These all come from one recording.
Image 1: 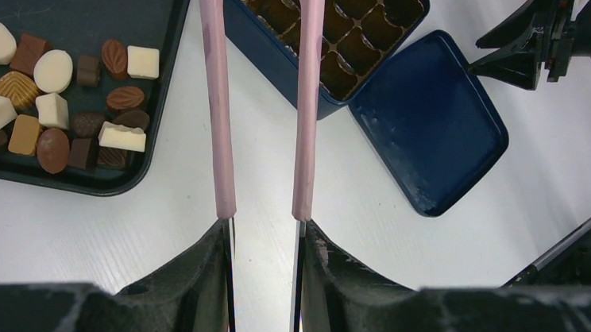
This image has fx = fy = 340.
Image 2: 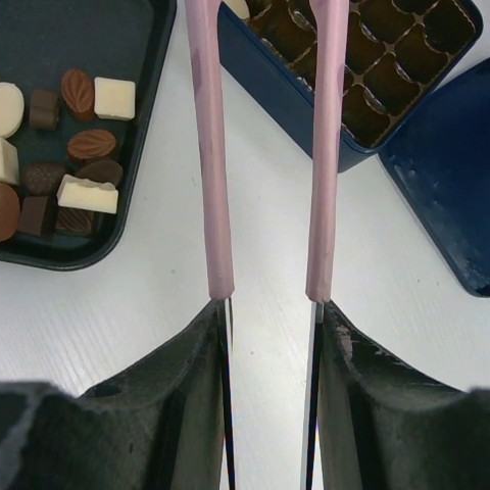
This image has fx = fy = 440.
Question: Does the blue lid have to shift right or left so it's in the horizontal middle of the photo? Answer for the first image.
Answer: Left

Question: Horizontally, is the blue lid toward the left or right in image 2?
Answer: Right

